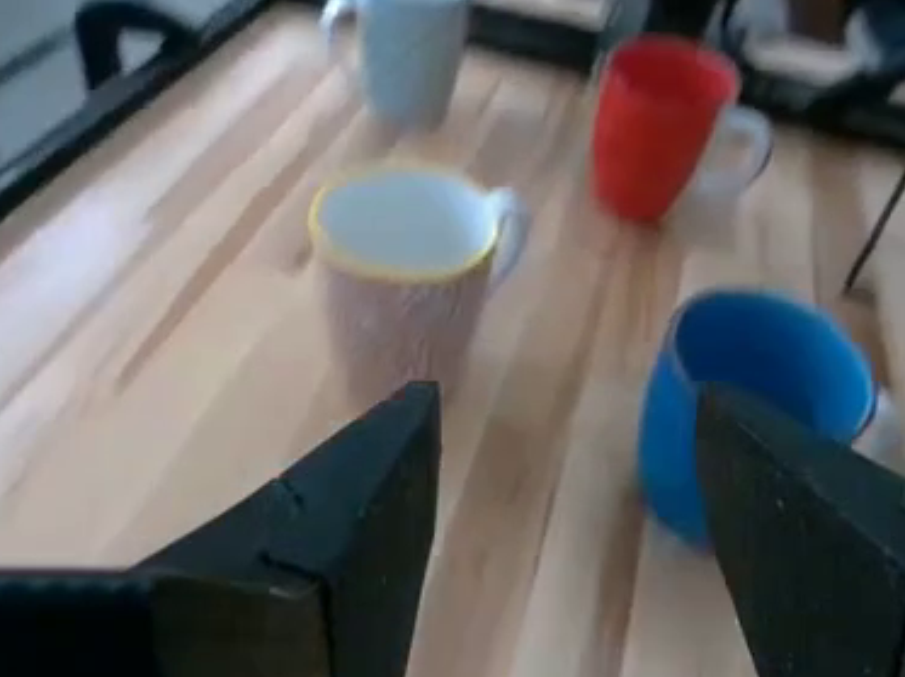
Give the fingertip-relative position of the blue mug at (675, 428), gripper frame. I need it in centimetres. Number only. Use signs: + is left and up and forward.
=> [-5.8, -11.2, +18.8]
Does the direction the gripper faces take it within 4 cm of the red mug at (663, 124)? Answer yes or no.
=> No.
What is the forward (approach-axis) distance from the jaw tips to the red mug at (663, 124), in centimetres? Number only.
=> 39.0
